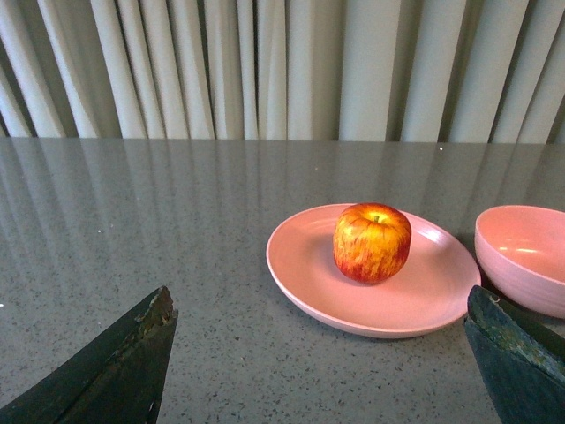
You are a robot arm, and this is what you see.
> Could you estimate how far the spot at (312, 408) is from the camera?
0.226 meters
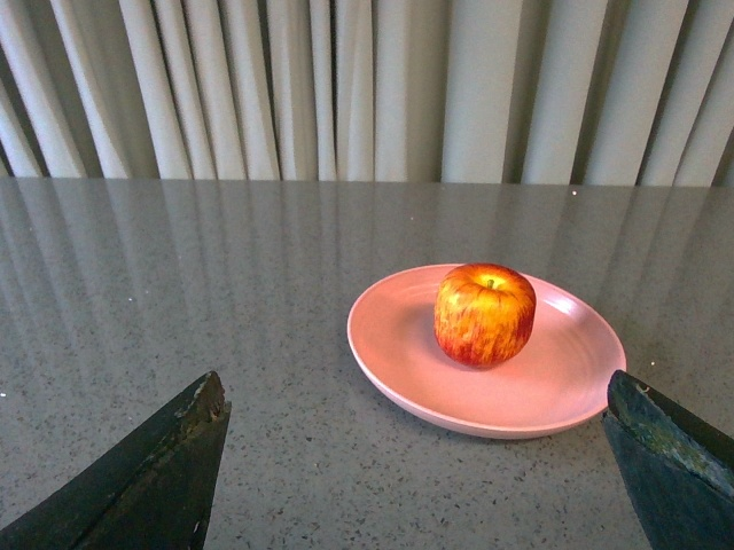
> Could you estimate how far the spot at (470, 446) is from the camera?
0.272 meters
